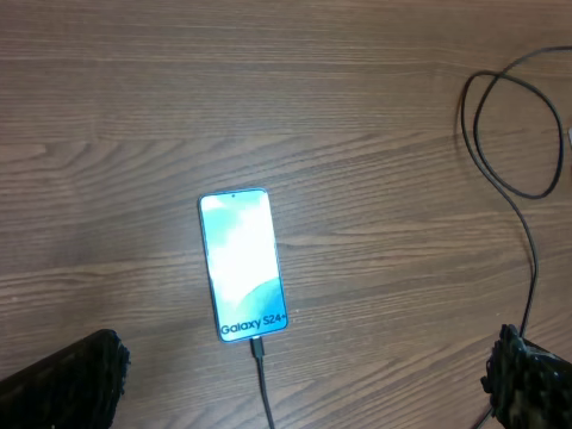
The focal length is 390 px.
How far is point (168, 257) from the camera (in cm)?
40.3
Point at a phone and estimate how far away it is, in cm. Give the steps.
Position in the image: (236, 218)
Edges: (232, 191), (253, 335)
Span in the image = √((253 − 232)² + (335 − 191)²) = 146 px
Physical span ≈ 15.6 cm
Depth = focal length × physical span / span in the image = 390 × 15.6 / 146 = 41.7 cm
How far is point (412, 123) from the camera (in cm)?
52.7
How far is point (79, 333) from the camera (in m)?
0.369
